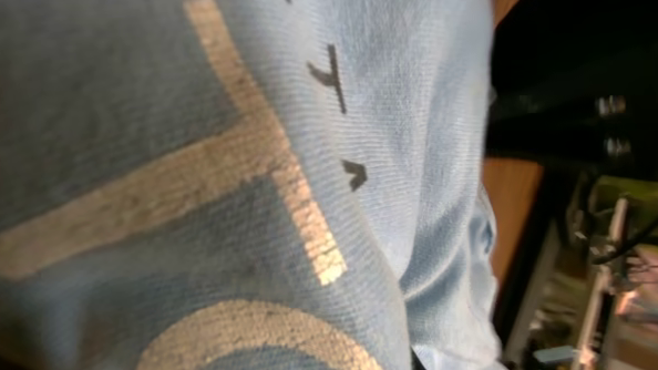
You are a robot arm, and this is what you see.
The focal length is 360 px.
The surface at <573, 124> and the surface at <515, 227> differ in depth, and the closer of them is the surface at <573, 124>.
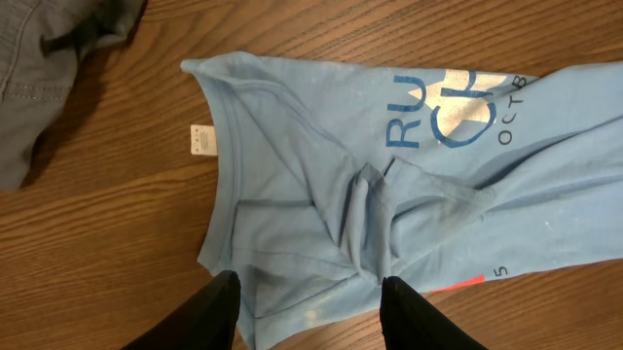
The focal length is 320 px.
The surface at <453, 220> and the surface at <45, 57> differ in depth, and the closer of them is the surface at <45, 57>.
